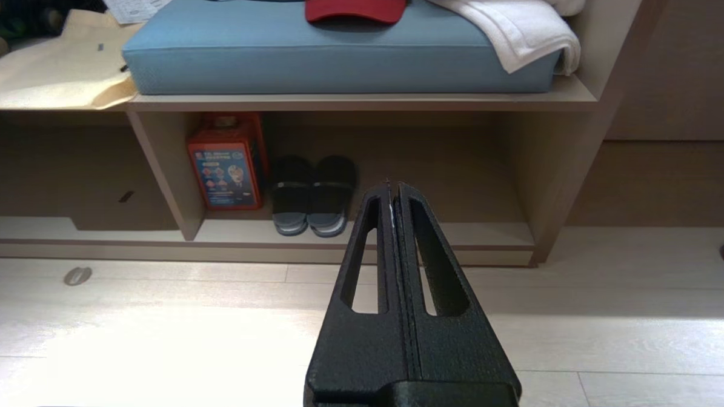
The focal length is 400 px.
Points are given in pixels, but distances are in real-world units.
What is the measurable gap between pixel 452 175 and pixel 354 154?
0.285m

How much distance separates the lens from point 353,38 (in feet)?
2.074

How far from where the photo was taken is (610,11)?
61.9 cm

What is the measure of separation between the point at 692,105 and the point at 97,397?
5.602ft

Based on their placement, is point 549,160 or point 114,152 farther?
point 114,152

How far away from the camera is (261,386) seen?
735 millimetres

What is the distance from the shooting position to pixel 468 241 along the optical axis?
897mm

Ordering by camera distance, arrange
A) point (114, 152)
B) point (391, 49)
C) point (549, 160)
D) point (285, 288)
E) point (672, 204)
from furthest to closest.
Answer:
point (114, 152), point (672, 204), point (285, 288), point (549, 160), point (391, 49)

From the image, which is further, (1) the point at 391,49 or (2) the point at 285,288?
(2) the point at 285,288

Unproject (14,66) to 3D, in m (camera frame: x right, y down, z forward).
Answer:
(-0.664, -0.262, 0.747)

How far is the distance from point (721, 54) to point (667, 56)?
0.141 metres

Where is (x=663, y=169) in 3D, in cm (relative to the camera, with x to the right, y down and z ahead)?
(89.7, -10.0, 117.2)

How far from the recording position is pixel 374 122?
1.242 m

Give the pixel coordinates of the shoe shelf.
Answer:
[454,235]

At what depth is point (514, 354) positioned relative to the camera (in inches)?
30.51

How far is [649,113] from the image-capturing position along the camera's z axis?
1.224 meters

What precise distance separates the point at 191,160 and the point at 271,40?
381 millimetres

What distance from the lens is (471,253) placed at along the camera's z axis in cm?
90.3
